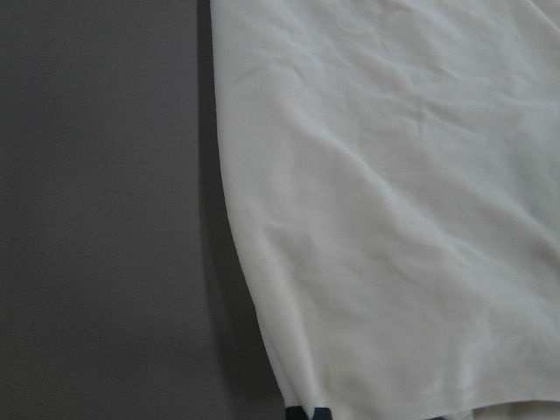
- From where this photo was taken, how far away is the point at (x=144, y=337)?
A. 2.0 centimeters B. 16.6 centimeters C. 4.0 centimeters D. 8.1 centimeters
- B
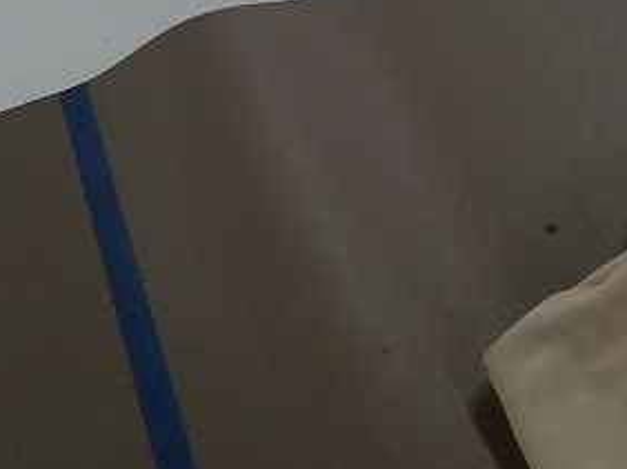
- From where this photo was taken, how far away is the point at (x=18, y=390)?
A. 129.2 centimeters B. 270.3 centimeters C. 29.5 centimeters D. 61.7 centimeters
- C
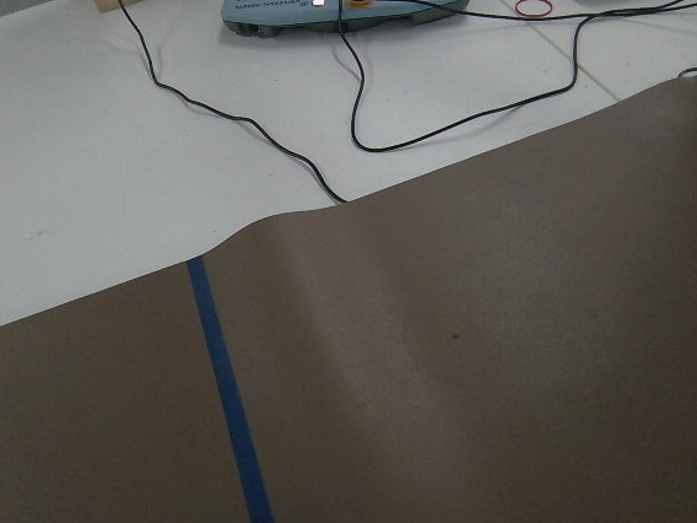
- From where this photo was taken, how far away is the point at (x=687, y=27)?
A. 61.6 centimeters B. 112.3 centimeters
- A
